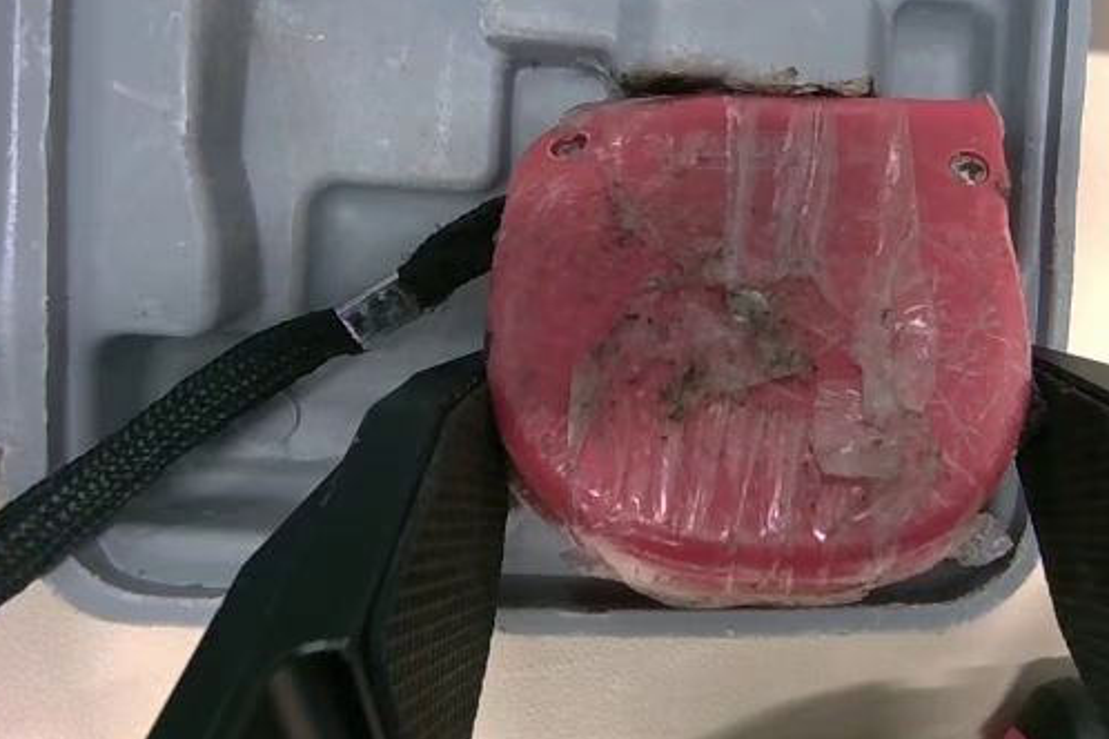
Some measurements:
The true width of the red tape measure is 0.055 m.
